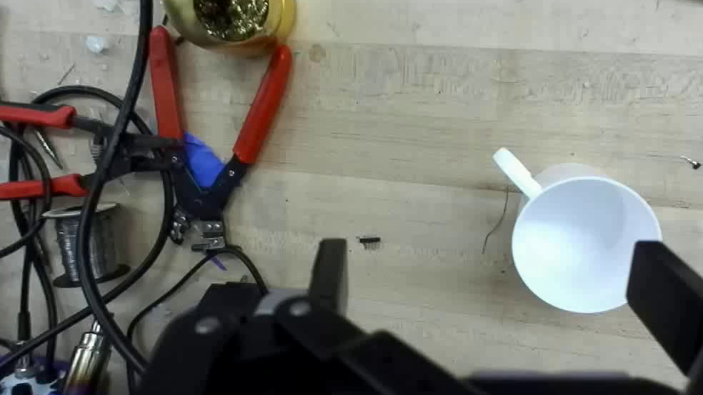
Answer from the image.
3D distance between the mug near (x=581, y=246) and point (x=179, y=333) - 0.289 m
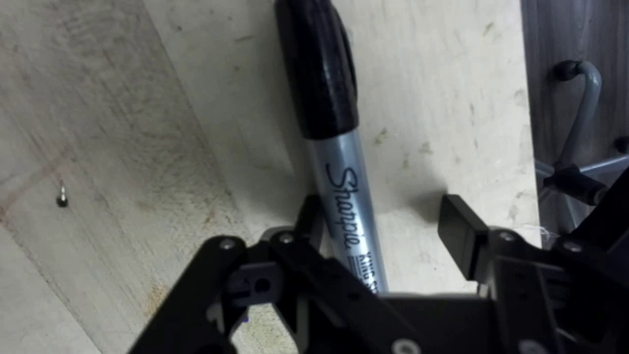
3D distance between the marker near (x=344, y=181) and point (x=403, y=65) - 0.053 m
